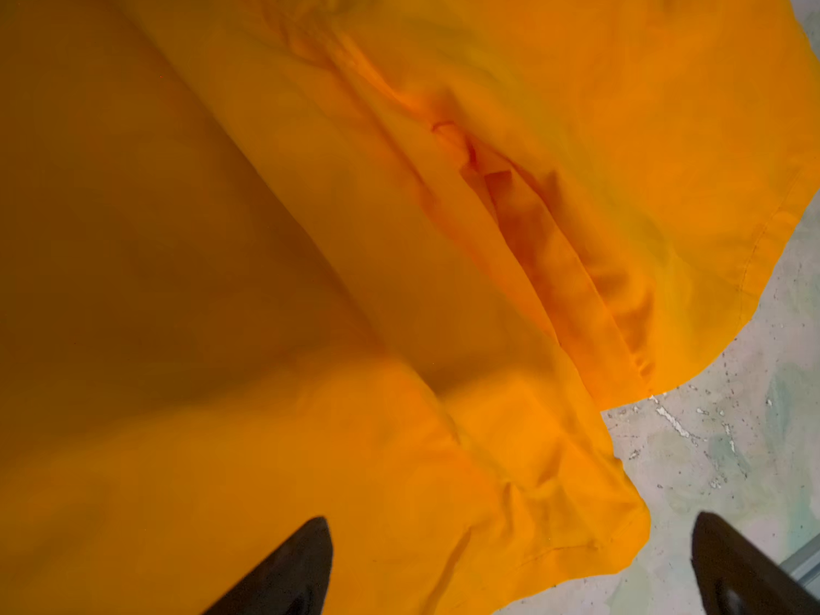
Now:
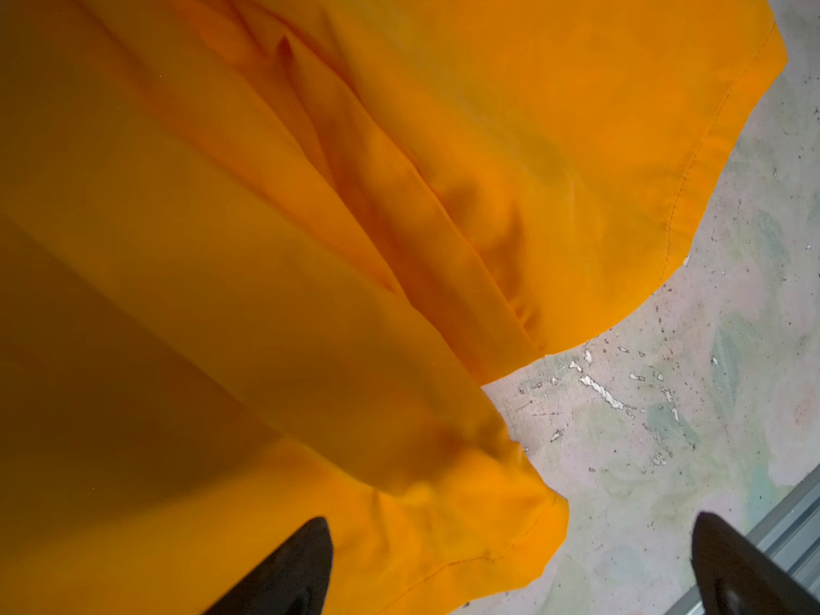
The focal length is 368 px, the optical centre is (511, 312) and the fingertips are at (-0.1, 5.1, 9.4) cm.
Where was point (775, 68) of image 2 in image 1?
out of view
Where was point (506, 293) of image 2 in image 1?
[631, 348]
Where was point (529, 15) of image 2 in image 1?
[644, 123]
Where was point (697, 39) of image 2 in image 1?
[776, 137]
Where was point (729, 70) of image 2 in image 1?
[800, 157]
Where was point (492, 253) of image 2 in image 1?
[624, 319]
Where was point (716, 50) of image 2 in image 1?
[790, 141]
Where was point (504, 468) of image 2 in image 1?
[611, 478]
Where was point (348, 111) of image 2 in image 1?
[538, 216]
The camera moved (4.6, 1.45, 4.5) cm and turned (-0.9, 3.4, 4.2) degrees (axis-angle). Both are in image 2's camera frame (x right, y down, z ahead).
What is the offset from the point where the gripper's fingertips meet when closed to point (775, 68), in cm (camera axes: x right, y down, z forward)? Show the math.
In image 1: out of view, so can't triangulate
Depth by eye ≈ 20.4 cm
Right of the camera ≈ 14.7 cm
Down from the camera ≈ -12.7 cm
From the fingertips = (right, down, depth) - fingertips = (14.7, -12.7, 20.4) - (-0.1, 5.1, 9.4) = (14.8, -17.8, 11.0) cm
Would the fingertips close on that exact spot? no
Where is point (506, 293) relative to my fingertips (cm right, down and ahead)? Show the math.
In image 1: (631, 348)
Lens distortion: small
With the camera's turn undone = (631, 348) rotated by (0.9, -3.4, -4.2) degrees = (609, 334)
Disparity in x = 609 - 506 = 103 px
Pixels from centre = 609 - 511 = 98 px
Depth = (focal length * move right - pixels from centre * move ahead) / disparity = (368 * 4.6 - 98 * 4.5) / 103 = (1692.8 - 441) / 103 = 1251.8 / 103 = 12.2 cm
Right of the camera = (x - centre x) * depth / focal length = (506 - 511) * 12.2 / 368 = -0.2 cm
Down from the camera = (y - centre y) * depth / focal length = (293 - 312) * 12.2 / 368 = -0.6 cm
From the fingertips = (right, down, depth) - fingertips = (-0.2, -0.6, 12.2) - (-0.1, 5.1, 9.4) = (-0.1, -5.7, 2.8) cm
Would the fingertips close on that exact spot? no
